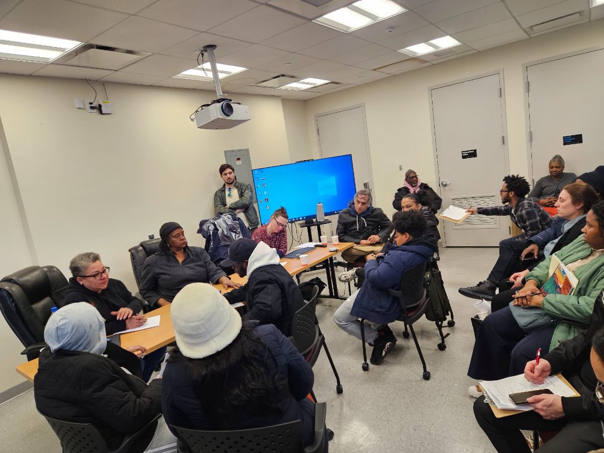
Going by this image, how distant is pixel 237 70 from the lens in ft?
14.9

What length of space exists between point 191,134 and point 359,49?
2.39 m

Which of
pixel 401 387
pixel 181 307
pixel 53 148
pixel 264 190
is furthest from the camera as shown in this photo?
pixel 264 190

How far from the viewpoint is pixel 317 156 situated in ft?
24.6

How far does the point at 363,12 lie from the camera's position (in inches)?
131

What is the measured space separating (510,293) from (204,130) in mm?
4173

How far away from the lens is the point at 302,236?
6730mm

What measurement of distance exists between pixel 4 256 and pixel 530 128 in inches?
254

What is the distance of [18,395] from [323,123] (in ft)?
20.0

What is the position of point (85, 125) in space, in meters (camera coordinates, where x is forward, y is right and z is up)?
(3.88, -2.26, 1.06)

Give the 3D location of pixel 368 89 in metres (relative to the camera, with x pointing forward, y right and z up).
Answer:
(6.61, 1.18, 2.44)

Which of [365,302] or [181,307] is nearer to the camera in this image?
[181,307]

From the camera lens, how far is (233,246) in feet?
8.17

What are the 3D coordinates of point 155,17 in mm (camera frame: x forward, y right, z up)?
(2717, -1076, 1527)

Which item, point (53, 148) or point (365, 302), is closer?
point (365, 302)

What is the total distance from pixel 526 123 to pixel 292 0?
4.16 m

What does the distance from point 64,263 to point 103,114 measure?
162 centimetres

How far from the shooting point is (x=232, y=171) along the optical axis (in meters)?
5.00

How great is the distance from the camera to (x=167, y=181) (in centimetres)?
464

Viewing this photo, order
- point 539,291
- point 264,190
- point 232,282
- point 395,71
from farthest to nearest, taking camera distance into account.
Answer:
point 395,71
point 264,190
point 232,282
point 539,291

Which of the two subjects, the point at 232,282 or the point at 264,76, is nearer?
the point at 232,282

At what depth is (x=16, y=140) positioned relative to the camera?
3375 millimetres

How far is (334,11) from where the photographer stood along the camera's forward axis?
3158mm
